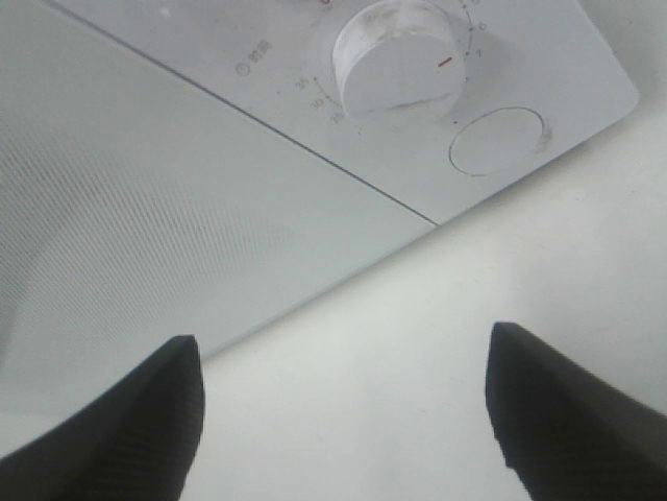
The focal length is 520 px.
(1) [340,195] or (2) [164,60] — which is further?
(1) [340,195]

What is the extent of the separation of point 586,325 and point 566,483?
0.130 m

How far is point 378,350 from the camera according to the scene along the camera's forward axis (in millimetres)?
252

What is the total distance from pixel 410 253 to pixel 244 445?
13.7 cm

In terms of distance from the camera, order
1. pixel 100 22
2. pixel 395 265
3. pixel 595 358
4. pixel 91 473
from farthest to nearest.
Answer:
pixel 395 265 → pixel 595 358 → pixel 100 22 → pixel 91 473

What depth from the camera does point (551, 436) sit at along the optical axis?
88 millimetres

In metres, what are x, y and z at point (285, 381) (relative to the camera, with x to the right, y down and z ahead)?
(-0.027, 0.081, 0.282)

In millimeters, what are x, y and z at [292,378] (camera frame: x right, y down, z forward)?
(-22, 79, 280)

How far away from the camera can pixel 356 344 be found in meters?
0.262

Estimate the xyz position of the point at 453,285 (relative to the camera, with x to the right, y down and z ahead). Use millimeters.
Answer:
(55, 25, 241)

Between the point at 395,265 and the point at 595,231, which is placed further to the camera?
the point at 395,265

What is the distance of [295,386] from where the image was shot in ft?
0.905

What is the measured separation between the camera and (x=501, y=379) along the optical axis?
0.350 feet

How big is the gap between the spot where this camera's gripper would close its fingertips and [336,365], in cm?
14.9

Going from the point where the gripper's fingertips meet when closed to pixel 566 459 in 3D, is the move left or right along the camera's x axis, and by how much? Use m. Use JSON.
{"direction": "right", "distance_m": 0.037}

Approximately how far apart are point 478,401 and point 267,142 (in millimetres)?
110

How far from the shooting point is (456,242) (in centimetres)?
24.9

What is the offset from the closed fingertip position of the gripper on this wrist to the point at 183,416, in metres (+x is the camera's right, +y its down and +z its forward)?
(-0.034, 0.011, -0.002)

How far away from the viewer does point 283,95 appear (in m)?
0.165

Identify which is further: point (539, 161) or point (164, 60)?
point (539, 161)

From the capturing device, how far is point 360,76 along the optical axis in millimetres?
144

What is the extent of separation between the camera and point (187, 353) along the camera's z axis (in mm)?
118

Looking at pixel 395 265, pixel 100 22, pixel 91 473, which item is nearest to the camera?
pixel 91 473

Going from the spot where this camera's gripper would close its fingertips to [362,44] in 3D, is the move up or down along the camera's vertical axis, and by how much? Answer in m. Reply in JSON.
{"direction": "up", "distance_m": 0.082}

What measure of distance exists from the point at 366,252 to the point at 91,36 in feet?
0.494

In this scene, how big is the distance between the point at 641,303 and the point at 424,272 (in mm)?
92
